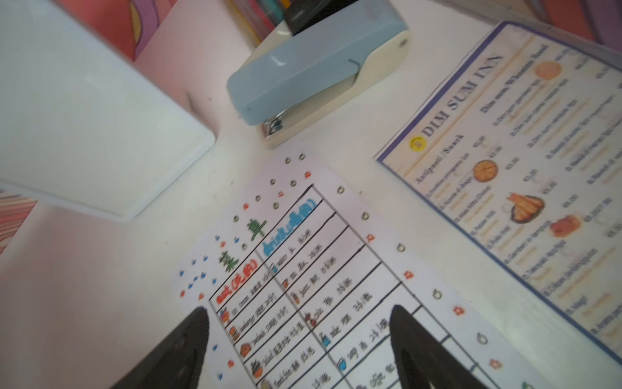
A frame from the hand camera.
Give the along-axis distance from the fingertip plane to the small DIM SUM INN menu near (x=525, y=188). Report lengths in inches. 3.0 inches
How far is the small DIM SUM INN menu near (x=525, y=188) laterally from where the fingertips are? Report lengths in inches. 6.2 inches right
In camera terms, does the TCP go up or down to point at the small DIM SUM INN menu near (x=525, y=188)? up
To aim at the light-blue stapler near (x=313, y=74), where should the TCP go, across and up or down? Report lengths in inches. 0.3 inches right, 3.6 inches up
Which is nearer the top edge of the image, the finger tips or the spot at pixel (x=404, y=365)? the finger tips
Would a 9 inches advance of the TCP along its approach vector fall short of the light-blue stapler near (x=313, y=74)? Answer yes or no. no
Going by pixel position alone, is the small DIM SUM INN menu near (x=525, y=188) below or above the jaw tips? above
